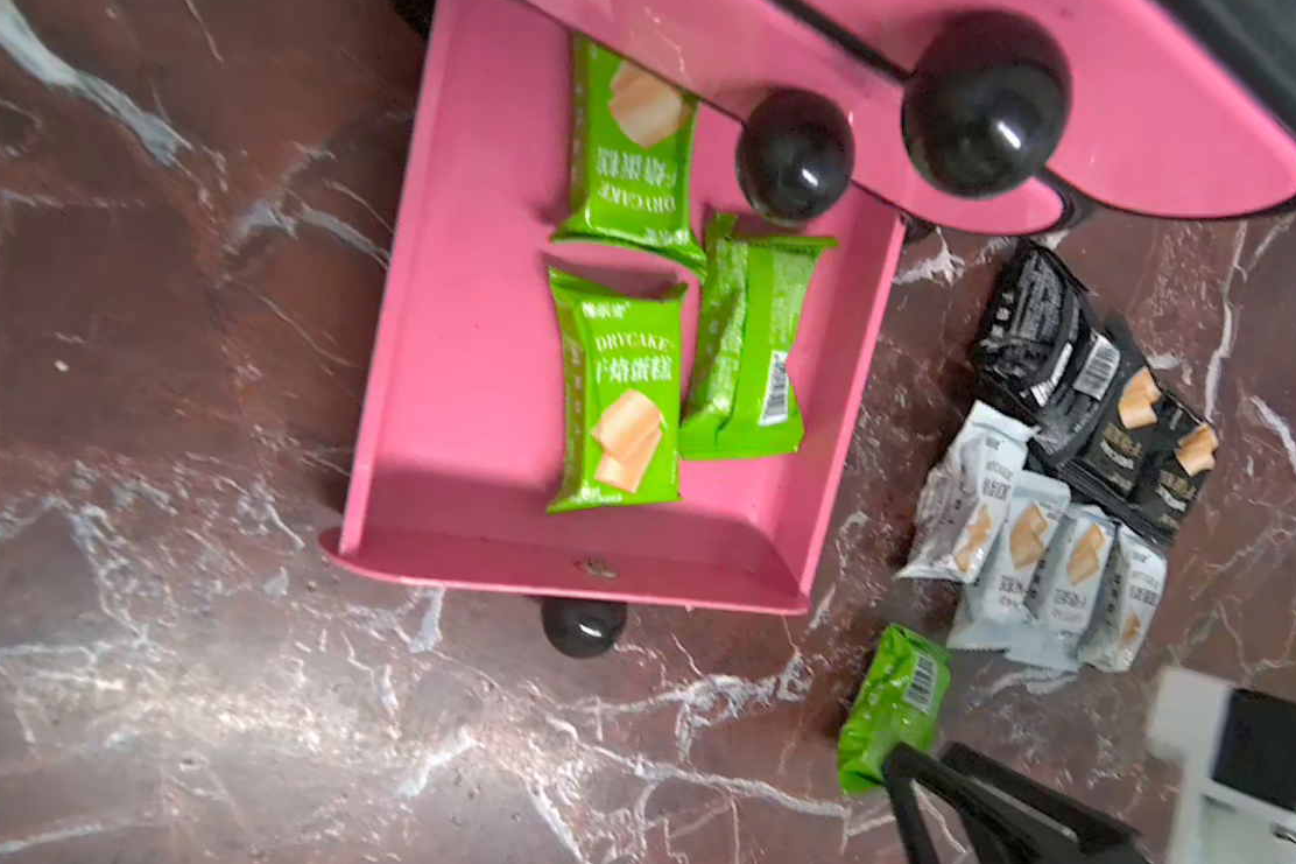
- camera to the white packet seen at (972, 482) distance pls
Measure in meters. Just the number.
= 0.355
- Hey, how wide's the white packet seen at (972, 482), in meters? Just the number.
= 0.040
